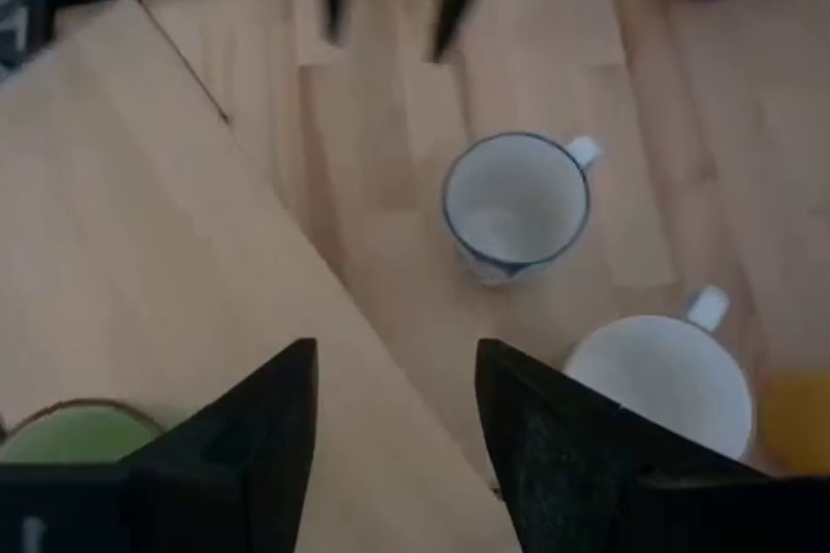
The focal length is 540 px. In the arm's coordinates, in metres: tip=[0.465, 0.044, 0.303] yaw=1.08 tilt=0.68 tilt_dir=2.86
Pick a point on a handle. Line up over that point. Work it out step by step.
Handle: pixel (709, 308)
Where the gripper would land: (437, 414)
Error right in the picture: about 0.191 m
Error up in the picture: about 0.078 m
Picture right, in the arm's axes = (cos(yaw), sin(yaw)) = (cos(1.08), sin(1.08)) = (0.471, 0.882)
Picture up, in the arm's axes = (-sin(yaw), cos(yaw)) = (-0.882, 0.471)
Move = error right * picture right + error up * picture up = 0.191 * (0.471, 0.882) + 0.078 * (-0.882, 0.471) = (0.021, 0.205) m
Target = tip + move = (0.465, 0.044) + (0.021, 0.205) = (0.486, 0.249) m
Length of the move = sqrt(0.021^2 + 0.205^2) = 0.206 m
Lined up already (within 0.02 m)? 0.206 >= 0.02, so no
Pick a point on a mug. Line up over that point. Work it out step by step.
Mug: pixel (513, 188)
Where the gripper would land: (437, 414)
Error right in the picture: about 0.051 m
Error up in the picture: about 0.135 m
Picture right, in the arm's axes = (cos(yaw), sin(yaw)) = (cos(1.08), sin(1.08)) = (0.471, 0.882)
Picture up, in the arm's axes = (-sin(yaw), cos(yaw)) = (-0.882, 0.471)
Move = error right * picture right + error up * picture up = 0.051 * (0.471, 0.882) + 0.135 * (-0.882, 0.471) = (-0.095, 0.109) m
Target = tip + move = (0.465, 0.044) + (-0.095, 0.109) = (0.370, 0.153) m
Length of the move = sqrt((-0.095)^2 + 0.109^2) = 0.145 m
Lined up already (within 0.02 m)? 0.145 >= 0.02, so no
